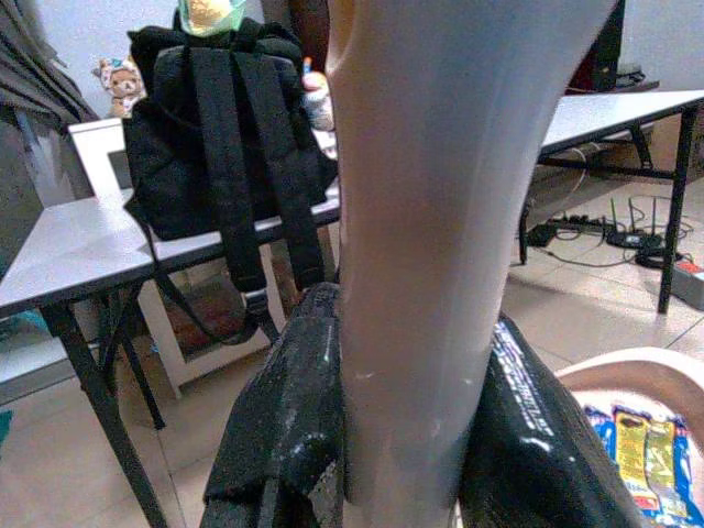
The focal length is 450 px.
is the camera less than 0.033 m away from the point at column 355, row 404 No.
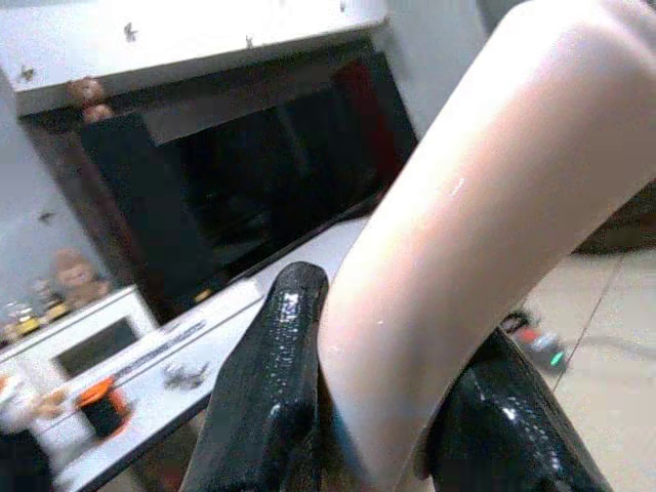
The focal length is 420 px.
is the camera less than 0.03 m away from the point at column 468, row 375 No.
